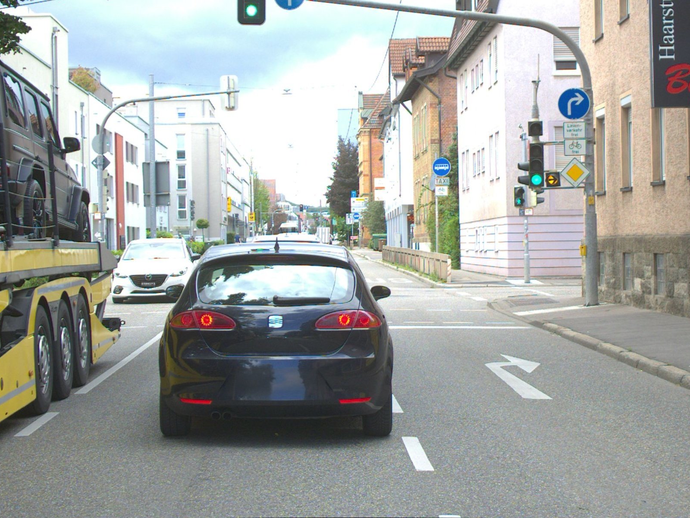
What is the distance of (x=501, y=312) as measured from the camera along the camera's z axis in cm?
2887

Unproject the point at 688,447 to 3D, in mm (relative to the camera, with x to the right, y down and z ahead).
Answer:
(2518, 1372, 10831)

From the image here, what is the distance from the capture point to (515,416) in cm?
1245

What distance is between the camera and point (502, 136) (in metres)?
46.3

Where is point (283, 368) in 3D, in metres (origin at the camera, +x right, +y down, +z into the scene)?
(-0.42, 0.74, 10.04)

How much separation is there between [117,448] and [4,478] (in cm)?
127

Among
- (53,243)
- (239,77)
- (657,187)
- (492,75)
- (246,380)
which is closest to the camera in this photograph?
(246,380)

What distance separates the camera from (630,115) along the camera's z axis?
89.1ft

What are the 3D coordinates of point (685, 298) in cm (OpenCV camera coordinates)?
(532, 62, 2310)

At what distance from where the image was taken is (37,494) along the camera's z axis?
8871 mm

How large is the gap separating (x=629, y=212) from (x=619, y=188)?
93 centimetres

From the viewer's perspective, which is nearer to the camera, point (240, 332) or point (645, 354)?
point (240, 332)

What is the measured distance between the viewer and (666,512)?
8341 millimetres

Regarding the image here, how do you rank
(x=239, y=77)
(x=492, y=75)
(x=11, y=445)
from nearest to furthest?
(x=11, y=445), (x=239, y=77), (x=492, y=75)

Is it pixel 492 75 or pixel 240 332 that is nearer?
pixel 240 332

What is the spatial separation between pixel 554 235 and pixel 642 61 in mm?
16923

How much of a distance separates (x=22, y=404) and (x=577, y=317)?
15746 millimetres

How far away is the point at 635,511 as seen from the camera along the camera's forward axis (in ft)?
27.4

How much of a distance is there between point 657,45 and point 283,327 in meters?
16.2

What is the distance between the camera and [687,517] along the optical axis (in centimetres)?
820

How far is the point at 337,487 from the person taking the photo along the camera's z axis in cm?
898

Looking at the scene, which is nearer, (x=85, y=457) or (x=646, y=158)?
(x=85, y=457)

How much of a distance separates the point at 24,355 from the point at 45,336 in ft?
4.09
